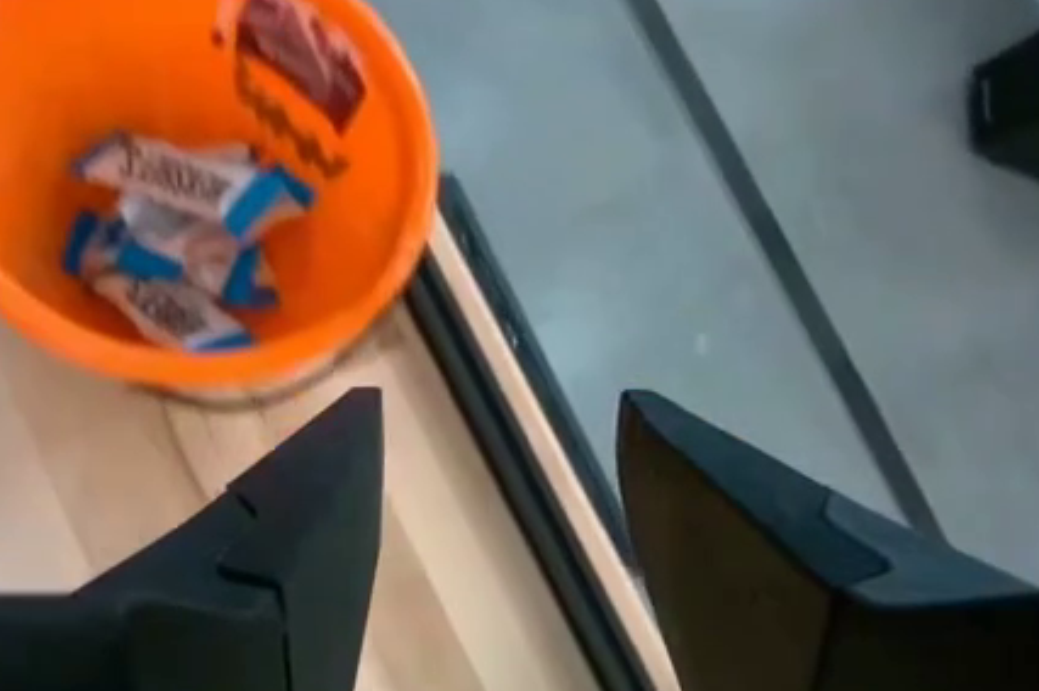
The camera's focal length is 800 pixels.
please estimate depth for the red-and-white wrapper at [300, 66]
About 33.5 cm.
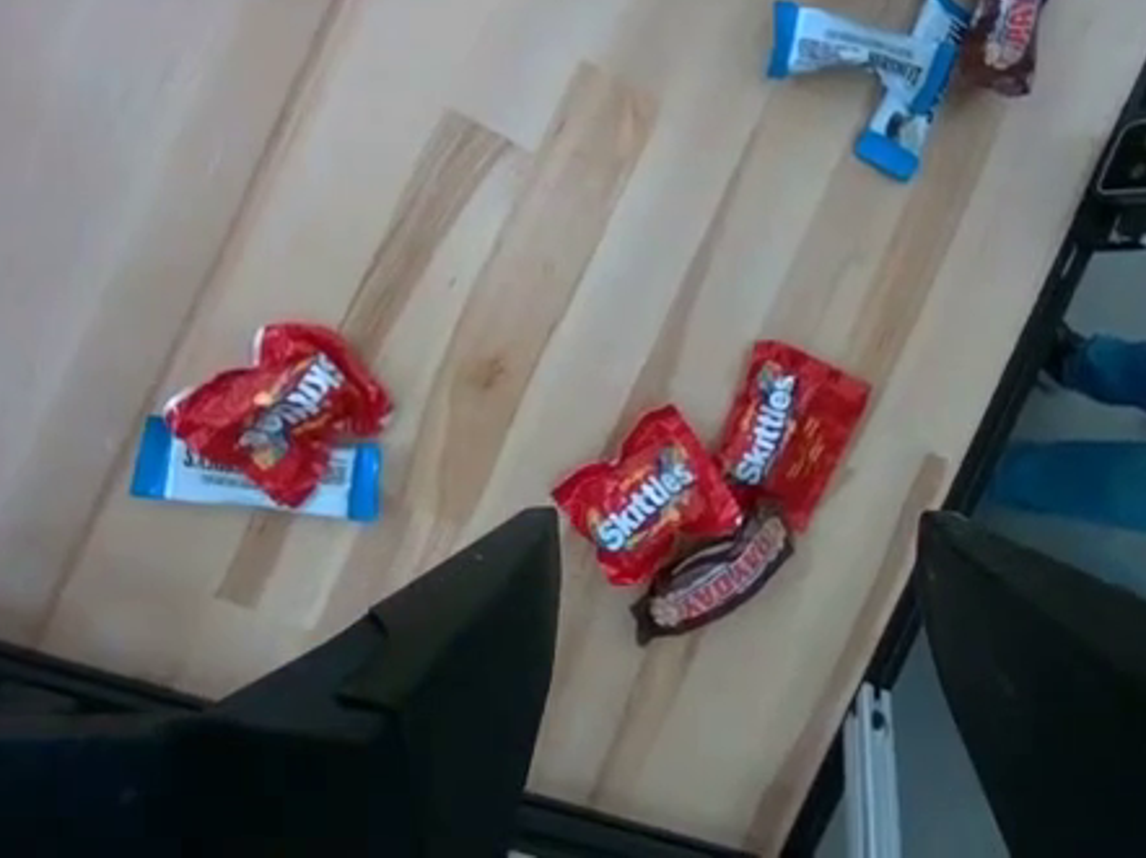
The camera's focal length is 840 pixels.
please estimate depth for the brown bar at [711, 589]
About 39.3 cm.
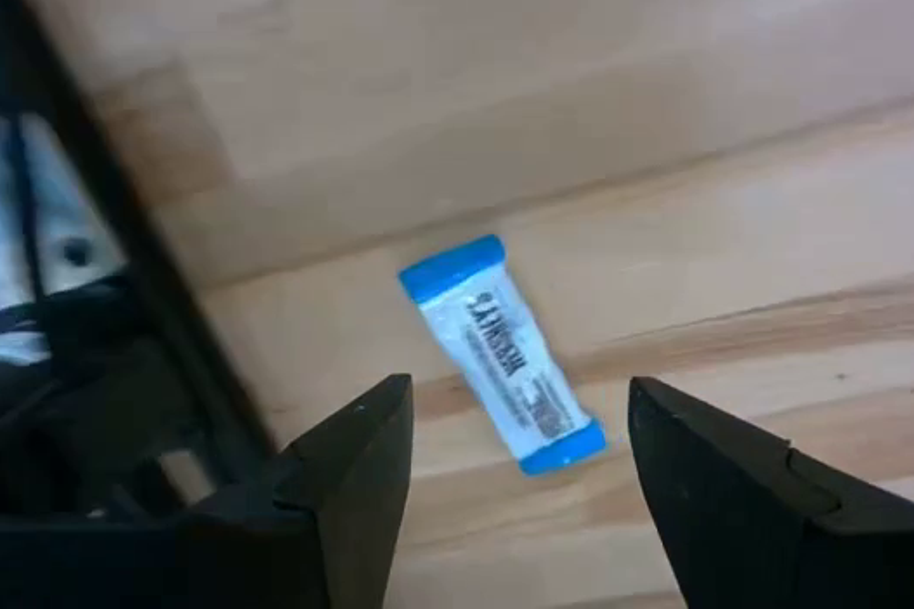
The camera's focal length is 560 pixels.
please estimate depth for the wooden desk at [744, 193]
About 17.7 cm.
